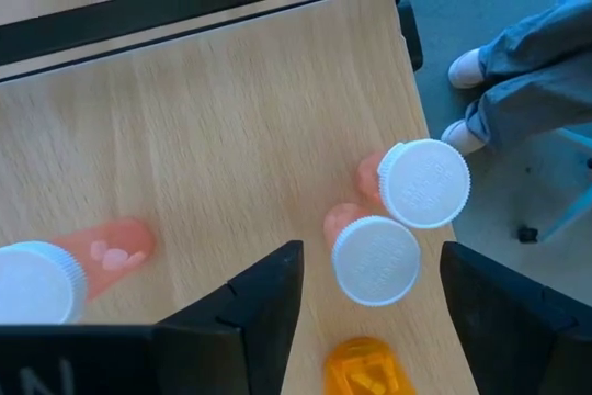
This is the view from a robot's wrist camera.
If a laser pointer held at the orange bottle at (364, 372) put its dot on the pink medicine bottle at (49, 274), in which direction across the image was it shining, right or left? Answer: left
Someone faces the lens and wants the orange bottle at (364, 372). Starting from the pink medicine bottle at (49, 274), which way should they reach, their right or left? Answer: left
